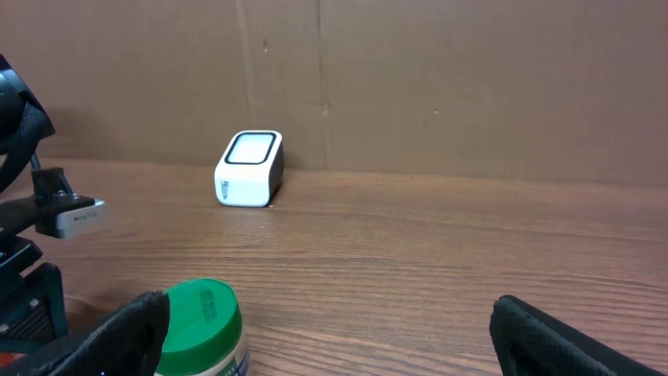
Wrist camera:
- Q: lateral offset of the green-lidded jar at (205, 346) from the end effector's fingertips. Reply in plain English.
- It's 0.080 meters to the left.
- How far from the camera would you say the green-lidded jar at (205, 346) is? Reply in plain English.
- I'd estimate 0.212 meters.
- For the gripper to line up with the green-lidded jar at (205, 346), what vertical move in the gripper frame is needed? Reply in plain English.
- Should be 0.109 meters down.
